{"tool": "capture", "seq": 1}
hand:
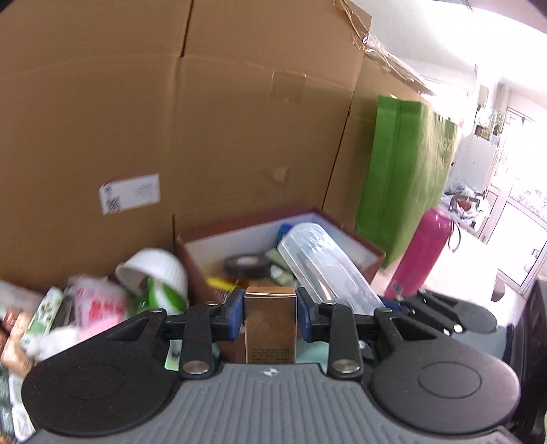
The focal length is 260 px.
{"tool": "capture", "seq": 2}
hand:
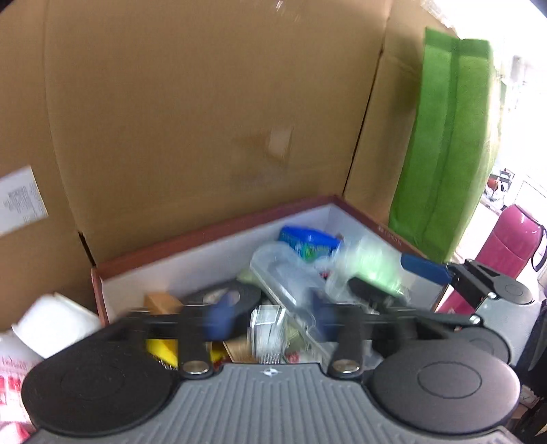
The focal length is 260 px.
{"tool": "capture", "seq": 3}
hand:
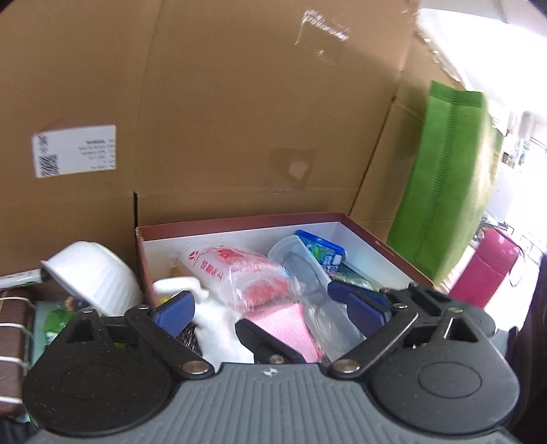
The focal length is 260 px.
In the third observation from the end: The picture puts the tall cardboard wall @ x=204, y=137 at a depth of 299 millimetres.
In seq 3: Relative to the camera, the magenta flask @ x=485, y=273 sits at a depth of 223 millimetres.
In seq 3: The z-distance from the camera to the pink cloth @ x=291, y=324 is 207 millimetres.
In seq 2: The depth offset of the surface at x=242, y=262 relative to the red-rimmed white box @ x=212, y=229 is 35 millimetres.
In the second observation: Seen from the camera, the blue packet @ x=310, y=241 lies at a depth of 247 millimetres.
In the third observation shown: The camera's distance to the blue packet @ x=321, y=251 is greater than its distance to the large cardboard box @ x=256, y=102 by 75 millimetres.
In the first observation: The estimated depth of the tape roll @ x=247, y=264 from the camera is 381 millimetres.
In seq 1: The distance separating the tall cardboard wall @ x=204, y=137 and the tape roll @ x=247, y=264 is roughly 194 millimetres.
